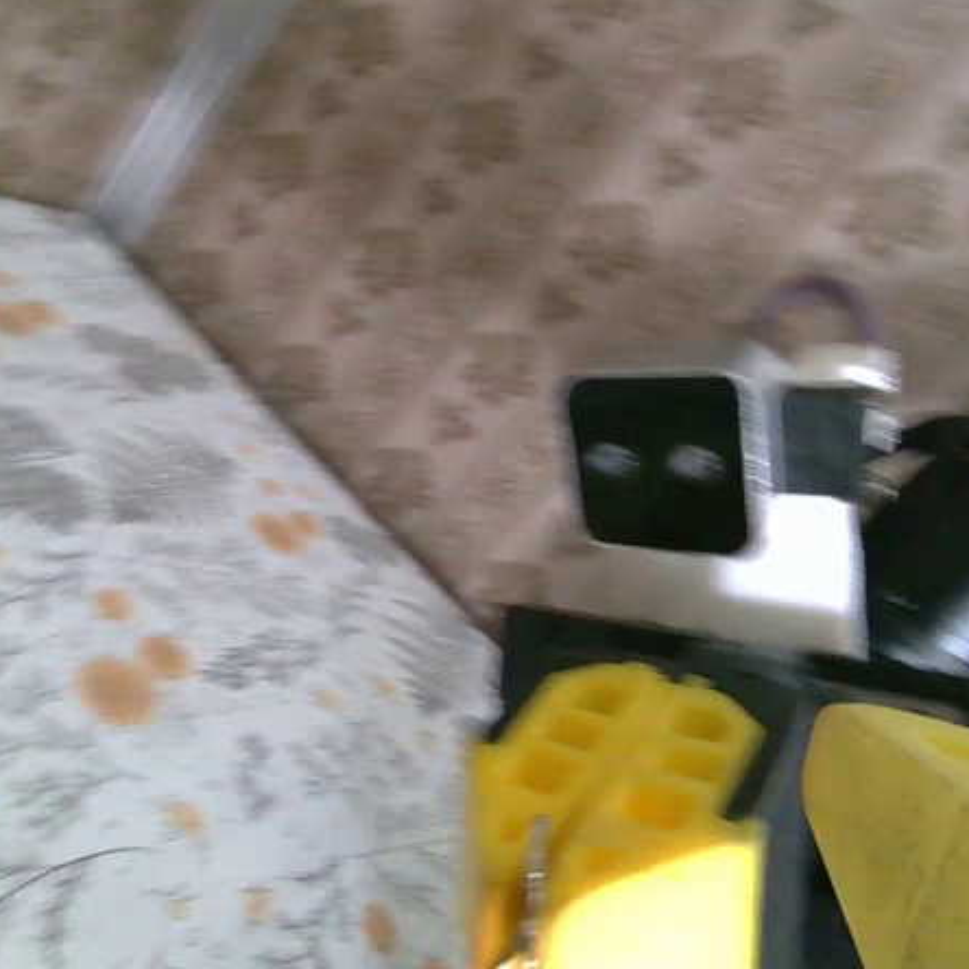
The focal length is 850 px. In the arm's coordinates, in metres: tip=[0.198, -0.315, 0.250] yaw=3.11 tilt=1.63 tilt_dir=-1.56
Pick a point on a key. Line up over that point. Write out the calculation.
Key: at (535, 882)
Where the gripper would land: below the image
Error right in the image ≈ 0.040 m
Error up in the image ≈ 0.016 m
Image right, in the arm's axes = (cos(yaw), sin(yaw)) = (cos(3.11), sin(3.11)) = (-1.000, 0.032)
Image up, in the arm's axes = (-sin(yaw), cos(yaw)) = (-0.032, -1.000)
Move = error right × image right + error up × image up = 0.040 × (-1.000, 0.032) + 0.016 × (-0.032, -1.000) = (-0.041, -0.015) m
Goal = tip + move = (0.198, -0.315) + (-0.041, -0.015) = (0.157, -0.330) m
Length of the move = √((-0.041)² + (-0.015)²) = 0.044 m
Lined up before the move (within 0.02 m)? 0.044 ≥ 0.02, so no
